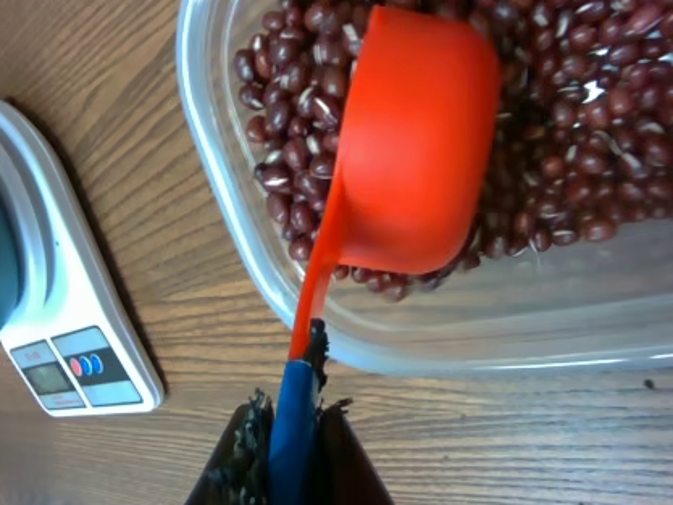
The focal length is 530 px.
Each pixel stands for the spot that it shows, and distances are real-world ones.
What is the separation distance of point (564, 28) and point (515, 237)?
52 mm

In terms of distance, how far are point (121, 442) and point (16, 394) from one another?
153mm

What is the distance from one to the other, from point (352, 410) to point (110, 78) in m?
0.204

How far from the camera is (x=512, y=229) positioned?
139 millimetres

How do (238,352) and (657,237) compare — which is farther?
(238,352)

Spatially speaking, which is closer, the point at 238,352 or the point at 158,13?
the point at 158,13

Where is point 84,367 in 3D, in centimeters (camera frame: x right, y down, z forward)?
(-16.2, 7.4, 32.9)

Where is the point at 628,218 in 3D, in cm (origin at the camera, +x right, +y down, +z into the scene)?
(7.1, -0.8, 13.1)

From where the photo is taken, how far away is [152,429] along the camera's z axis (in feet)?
1.126

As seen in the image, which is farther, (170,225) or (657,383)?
(170,225)

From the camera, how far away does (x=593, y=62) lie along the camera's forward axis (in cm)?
12.4

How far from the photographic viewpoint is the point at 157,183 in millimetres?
265

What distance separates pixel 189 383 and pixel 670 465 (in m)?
0.233

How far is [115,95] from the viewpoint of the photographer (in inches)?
10.32

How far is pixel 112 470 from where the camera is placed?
0.395 m

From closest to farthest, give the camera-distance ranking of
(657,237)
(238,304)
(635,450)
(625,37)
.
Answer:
(625,37)
(657,237)
(635,450)
(238,304)

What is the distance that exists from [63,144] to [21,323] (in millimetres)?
119

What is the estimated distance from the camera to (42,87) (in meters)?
0.294

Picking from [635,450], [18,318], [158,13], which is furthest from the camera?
[18,318]

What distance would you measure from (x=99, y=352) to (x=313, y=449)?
10.85 inches

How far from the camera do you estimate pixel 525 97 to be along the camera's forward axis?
0.131m

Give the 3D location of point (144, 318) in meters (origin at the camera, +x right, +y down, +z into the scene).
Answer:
(-0.115, 0.040, 0.308)

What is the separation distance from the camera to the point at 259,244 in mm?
140
